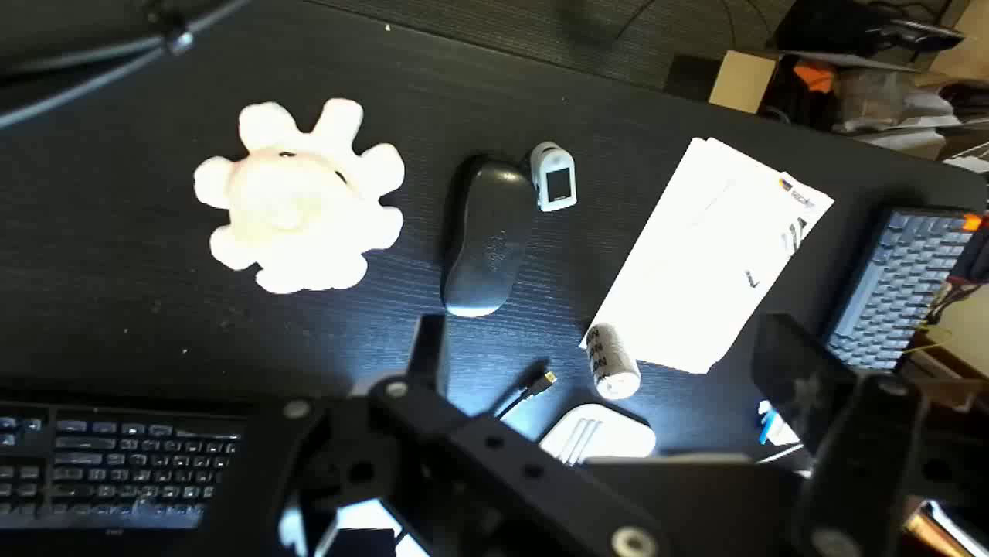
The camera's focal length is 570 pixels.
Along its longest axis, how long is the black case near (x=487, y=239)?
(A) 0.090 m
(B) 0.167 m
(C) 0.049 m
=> (B)
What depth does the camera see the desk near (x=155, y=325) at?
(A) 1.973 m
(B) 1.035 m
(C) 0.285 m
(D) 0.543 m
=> (D)
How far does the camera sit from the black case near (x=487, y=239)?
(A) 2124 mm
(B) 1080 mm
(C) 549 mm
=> (C)
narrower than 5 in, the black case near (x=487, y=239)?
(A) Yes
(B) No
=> (A)
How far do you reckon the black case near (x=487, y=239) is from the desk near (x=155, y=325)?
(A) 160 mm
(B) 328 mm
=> (B)
